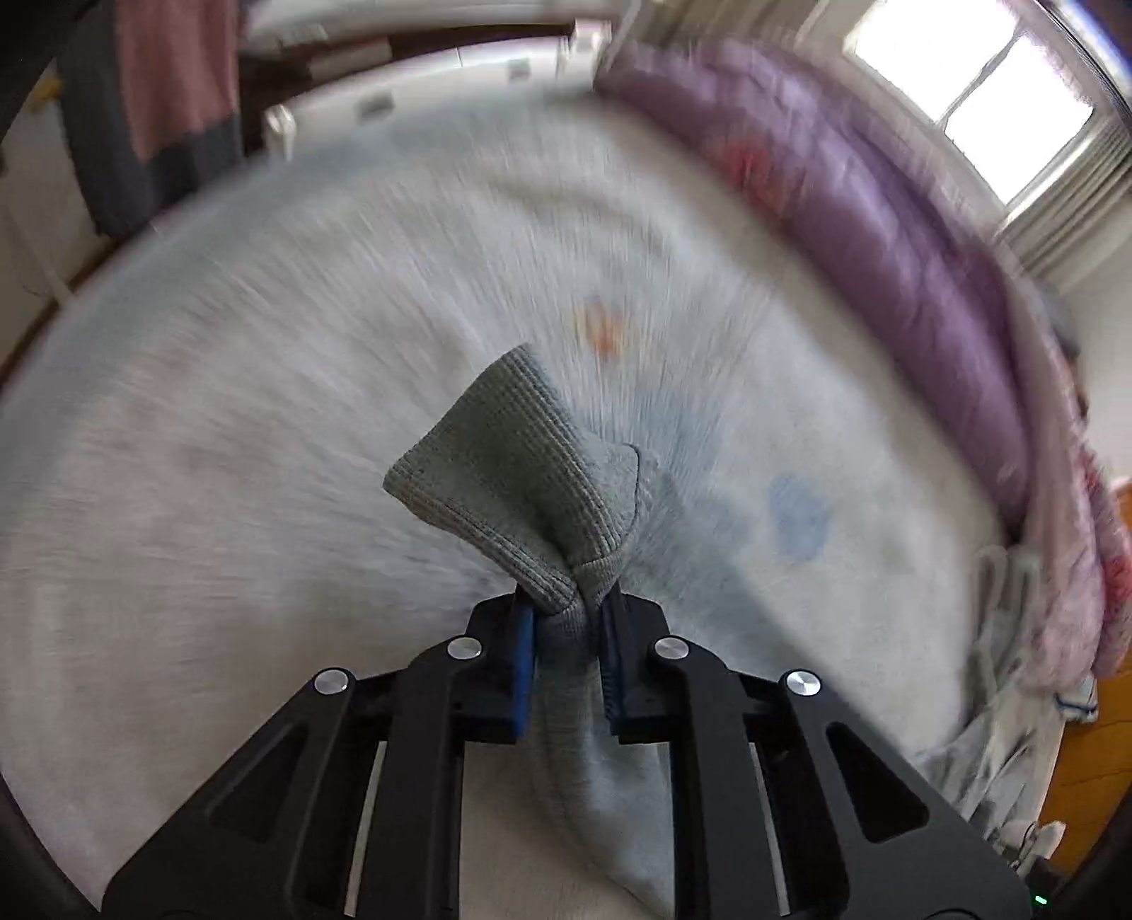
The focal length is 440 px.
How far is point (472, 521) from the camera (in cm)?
9.5
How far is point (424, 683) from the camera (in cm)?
6.5
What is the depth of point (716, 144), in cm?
31.3
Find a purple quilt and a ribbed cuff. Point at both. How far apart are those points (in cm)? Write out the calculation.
Purple quilt: pixel (884, 234), depth ≈ 29.5 cm
Ribbed cuff: pixel (506, 474), depth ≈ 9.9 cm
Offset in the image plane ≈ 38.8 cm
Depth offset = 29.5 − 9.9 = 19.6 cm
Distance = √(offset in the image plane² + depth offset²) = √(38.8² + 19.6²) = 43.5 cm
